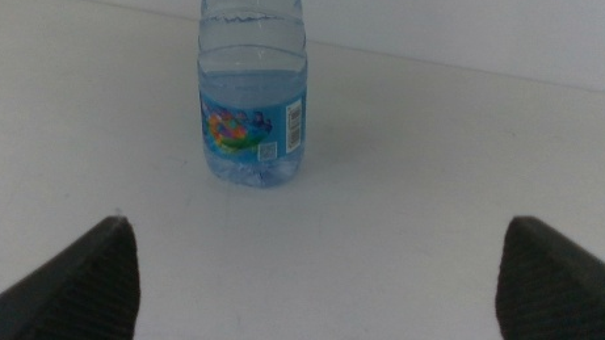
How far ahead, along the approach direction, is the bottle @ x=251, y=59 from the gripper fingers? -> roughly 212 millimeters
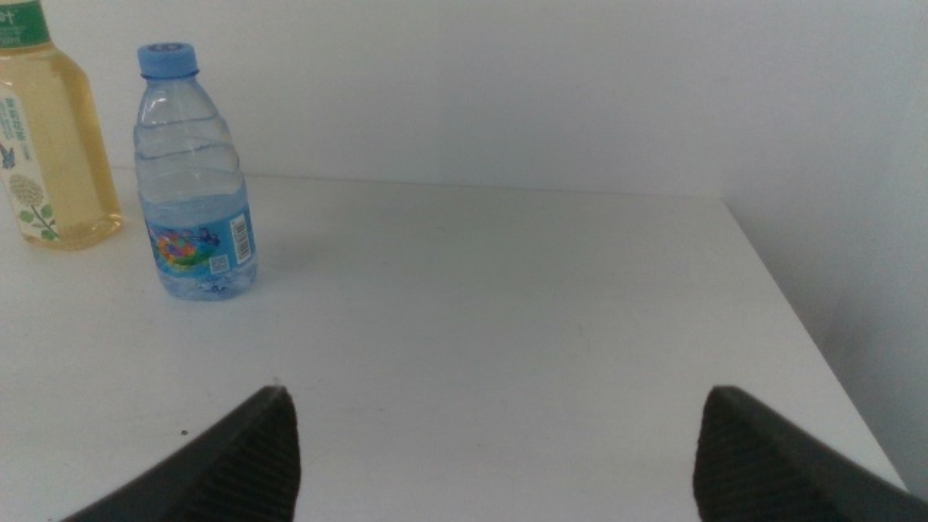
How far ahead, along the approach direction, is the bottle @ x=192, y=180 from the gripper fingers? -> roughly 295 millimeters
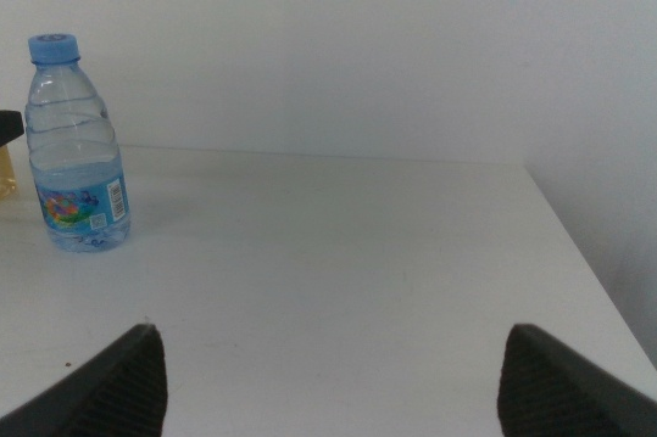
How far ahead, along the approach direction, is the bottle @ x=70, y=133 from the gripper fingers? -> roughly 293 millimeters
